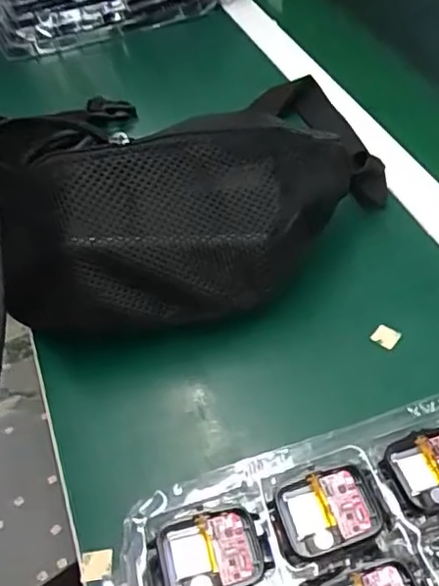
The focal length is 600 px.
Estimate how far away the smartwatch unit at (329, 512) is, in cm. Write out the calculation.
Opposite edges: (282, 527), (374, 493)
Actual size ≈ 4.4 cm
Apparent size = √((374 - 282)² + (527 - 493)²) = 98 px
Distance from the camera = focal length · actual size / apparent size = 600 · 4.4 / 98 = 26.9 cm
